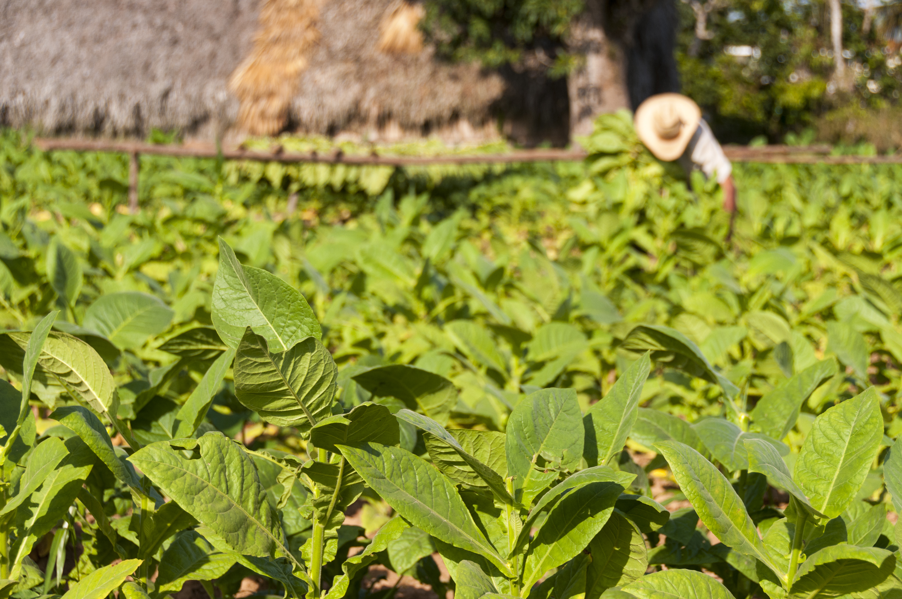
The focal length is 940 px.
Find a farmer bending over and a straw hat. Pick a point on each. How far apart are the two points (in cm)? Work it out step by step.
Farmer bending over: pixel (685, 141), depth ≈ 411.5 cm
Straw hat: pixel (666, 125), depth ≈ 402.8 cm
Difference across the image ≈ 11.3 cm
Depth difference = 411.5 - 402.8 = 8.7 cm
Straight-line distance = √(difference across the image² + depth difference²) = √(11.3² + 8.7²) = 14.3 cm
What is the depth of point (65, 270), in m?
2.222
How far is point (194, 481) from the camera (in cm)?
165.8
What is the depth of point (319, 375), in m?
1.654
